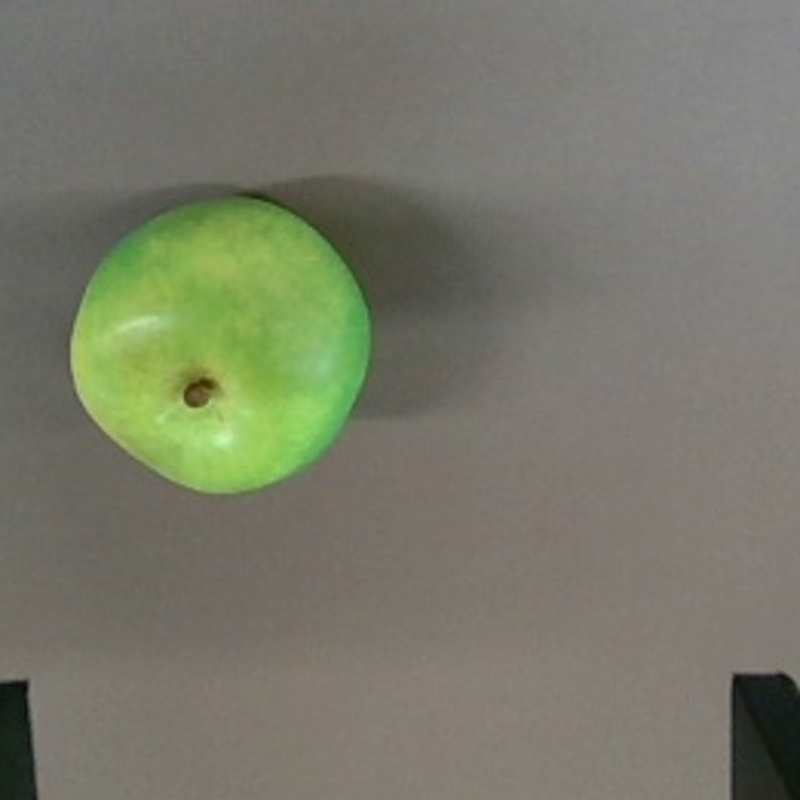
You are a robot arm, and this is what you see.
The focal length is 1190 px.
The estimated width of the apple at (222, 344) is 7.9 cm.
